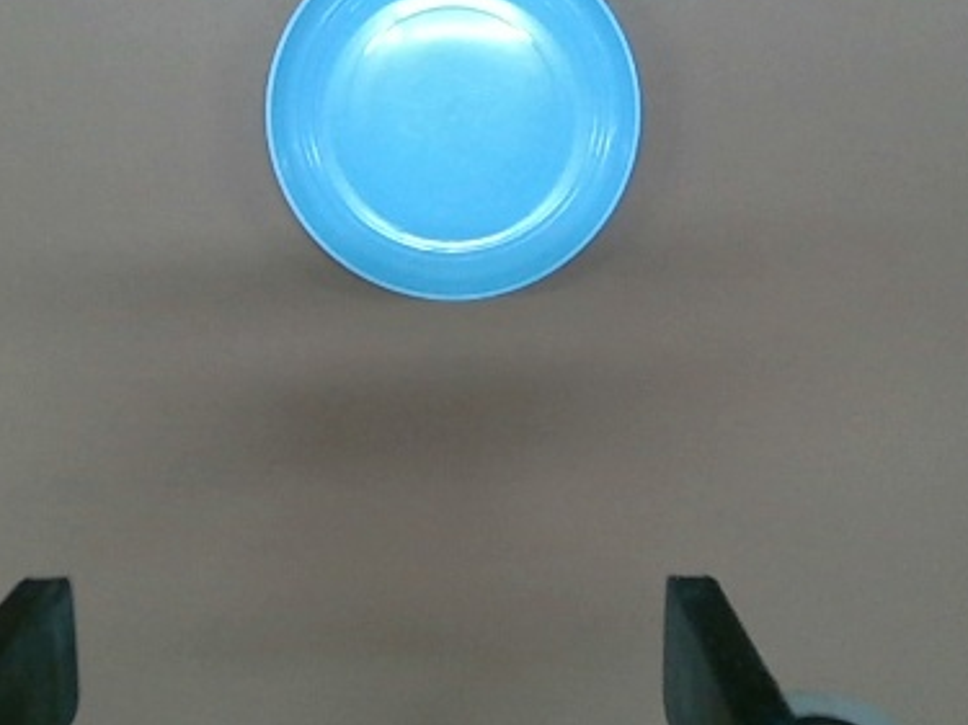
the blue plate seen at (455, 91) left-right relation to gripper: right
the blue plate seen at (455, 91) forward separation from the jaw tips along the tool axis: 39.0cm
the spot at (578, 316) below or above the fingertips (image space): above
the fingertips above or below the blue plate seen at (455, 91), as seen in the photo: below
